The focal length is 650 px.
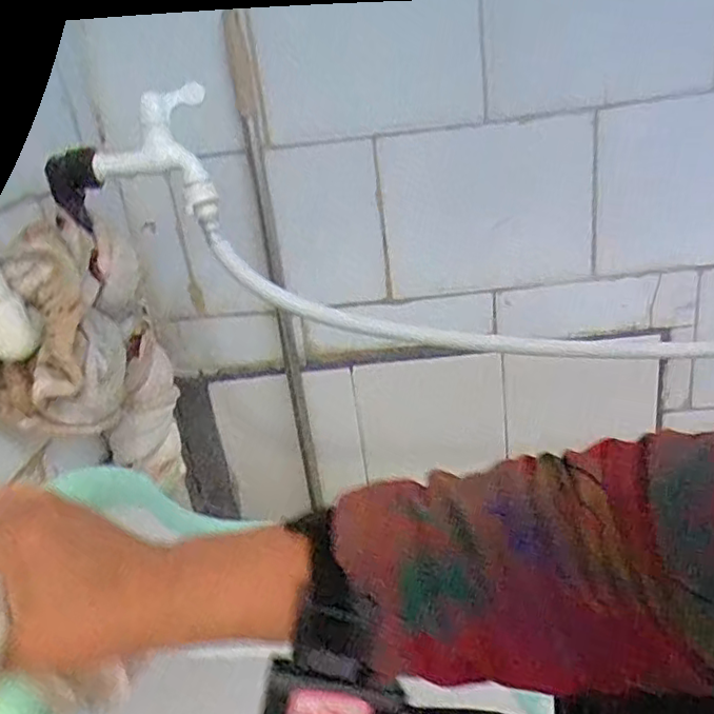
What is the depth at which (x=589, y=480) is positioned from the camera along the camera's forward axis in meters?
0.288

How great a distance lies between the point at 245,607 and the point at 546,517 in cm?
14.3

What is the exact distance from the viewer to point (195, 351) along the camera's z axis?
0.888 m

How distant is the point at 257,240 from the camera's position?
31.48 inches

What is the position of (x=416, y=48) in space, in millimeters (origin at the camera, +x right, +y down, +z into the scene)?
(87, -451, 949)

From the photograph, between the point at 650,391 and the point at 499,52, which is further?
the point at 650,391

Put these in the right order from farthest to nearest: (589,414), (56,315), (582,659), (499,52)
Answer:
(589,414) → (499,52) → (56,315) → (582,659)

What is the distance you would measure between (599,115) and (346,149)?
293mm

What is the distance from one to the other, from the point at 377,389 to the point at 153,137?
0.471 meters

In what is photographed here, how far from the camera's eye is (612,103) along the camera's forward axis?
2.309ft

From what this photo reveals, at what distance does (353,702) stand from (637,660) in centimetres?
13.3

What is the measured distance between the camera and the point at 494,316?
0.840m

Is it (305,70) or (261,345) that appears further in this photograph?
(305,70)

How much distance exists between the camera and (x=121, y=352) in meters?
0.586

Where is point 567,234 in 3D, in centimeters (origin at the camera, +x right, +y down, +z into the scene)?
(35.3, -20.6, 108.9)

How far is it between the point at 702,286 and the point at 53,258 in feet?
2.344

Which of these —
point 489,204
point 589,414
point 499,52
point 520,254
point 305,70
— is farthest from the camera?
point 305,70

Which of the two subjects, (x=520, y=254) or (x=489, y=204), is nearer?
(x=489, y=204)

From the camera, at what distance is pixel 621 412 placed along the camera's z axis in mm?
873

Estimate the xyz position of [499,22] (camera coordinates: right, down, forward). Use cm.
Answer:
(14.5, -34.0, 66.0)

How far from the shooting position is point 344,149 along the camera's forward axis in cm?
77.7

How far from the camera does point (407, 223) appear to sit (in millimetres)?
1115

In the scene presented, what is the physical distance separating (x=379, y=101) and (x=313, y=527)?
102.7cm
